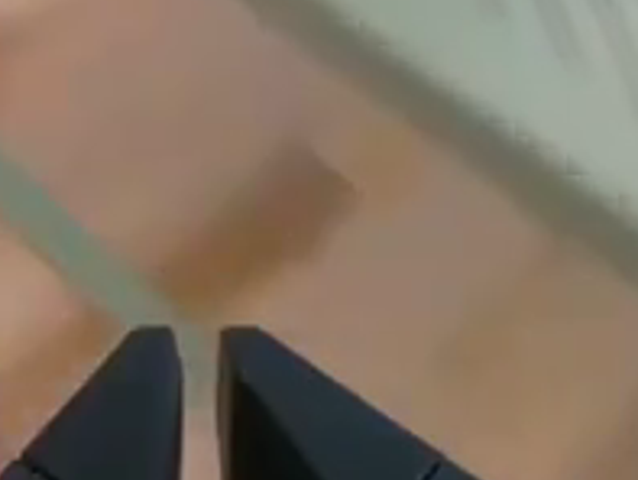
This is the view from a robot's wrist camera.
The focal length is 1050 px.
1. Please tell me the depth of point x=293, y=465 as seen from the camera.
About 3.1 inches
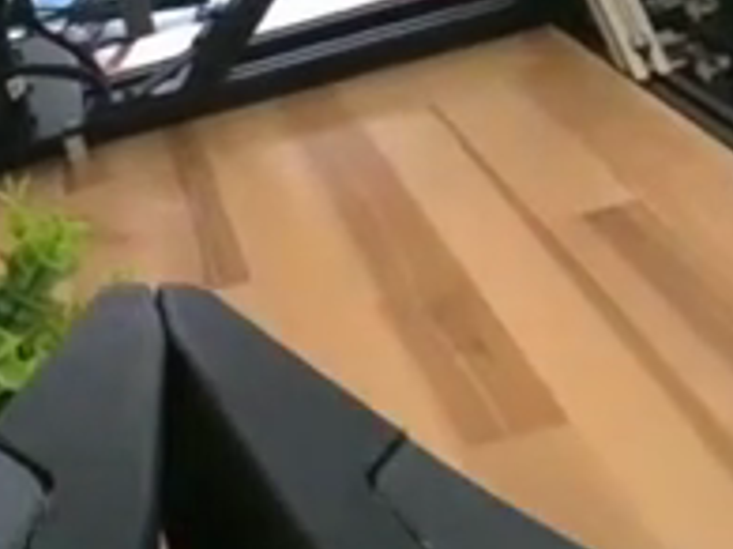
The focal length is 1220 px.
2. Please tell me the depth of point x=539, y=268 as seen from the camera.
About 23.6 inches
